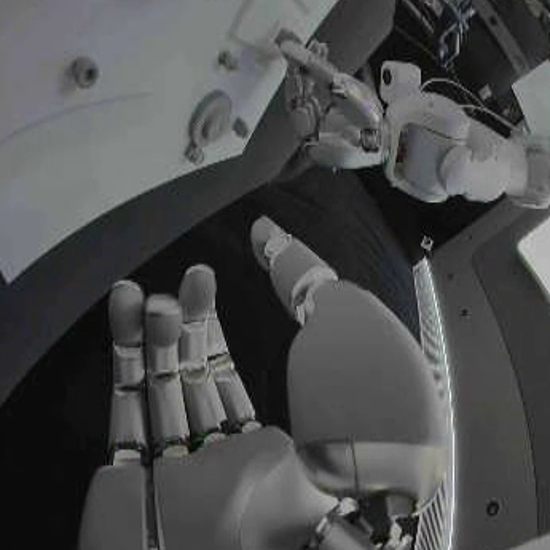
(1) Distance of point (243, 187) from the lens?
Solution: 23.0 in.
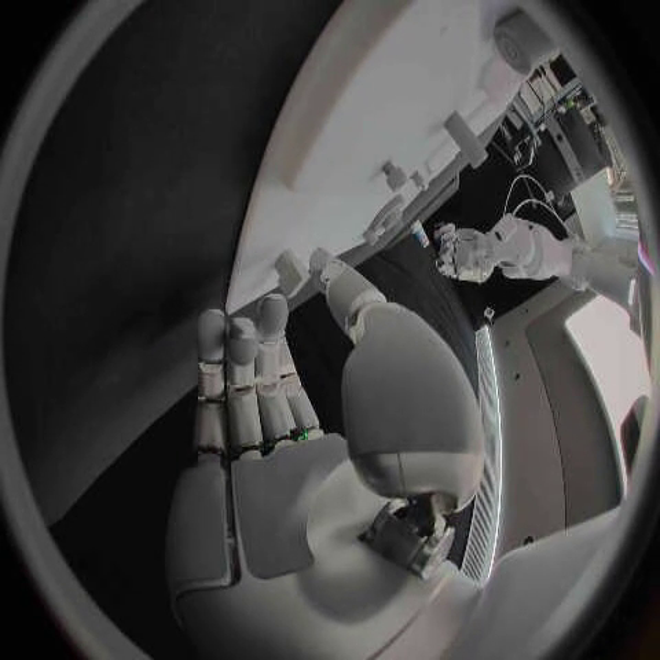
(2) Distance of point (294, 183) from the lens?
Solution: 2.5 in.
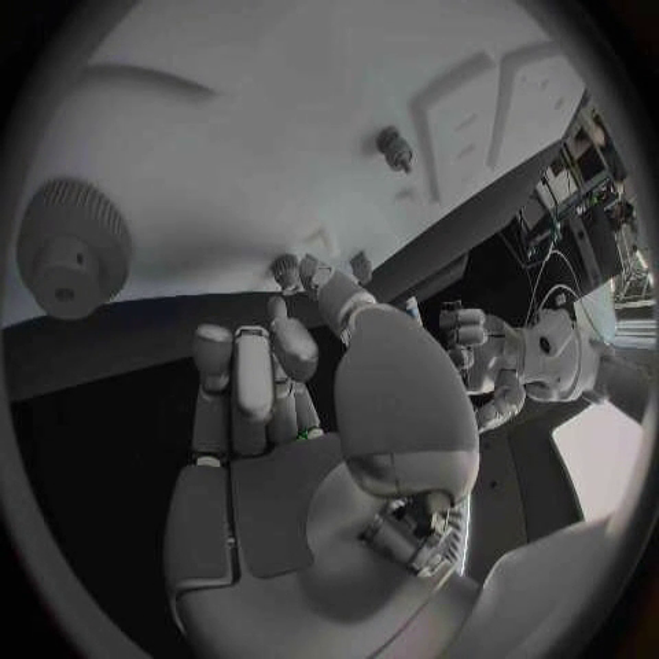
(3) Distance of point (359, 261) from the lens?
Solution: 7.5 in.
